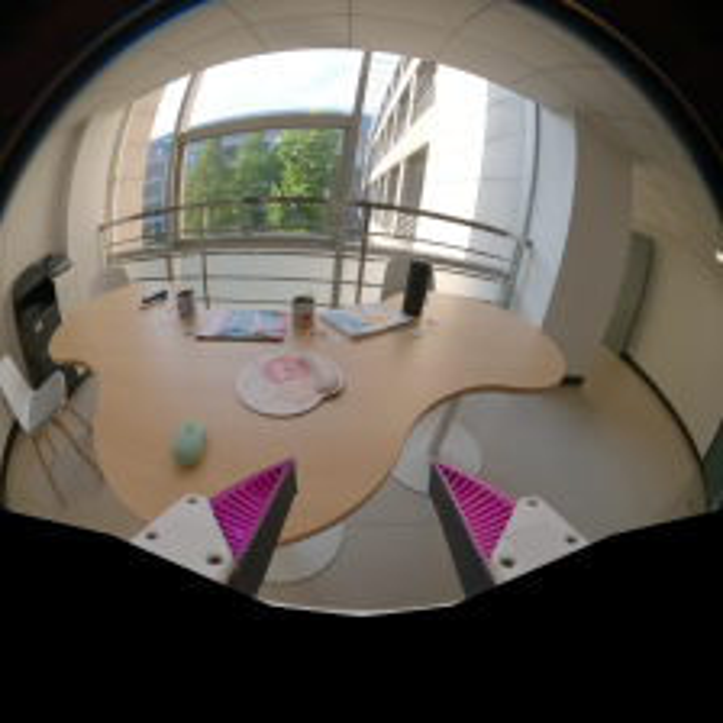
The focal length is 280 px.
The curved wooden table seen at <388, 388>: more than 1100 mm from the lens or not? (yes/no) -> No
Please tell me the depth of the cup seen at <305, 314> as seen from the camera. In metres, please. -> ~0.848 m
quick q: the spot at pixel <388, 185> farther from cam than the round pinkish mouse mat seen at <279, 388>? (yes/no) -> Yes
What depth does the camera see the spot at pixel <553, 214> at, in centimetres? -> ~161.0 cm
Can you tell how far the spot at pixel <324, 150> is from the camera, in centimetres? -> ~168.1 cm
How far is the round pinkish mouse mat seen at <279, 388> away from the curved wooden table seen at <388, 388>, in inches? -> ~9.9 in
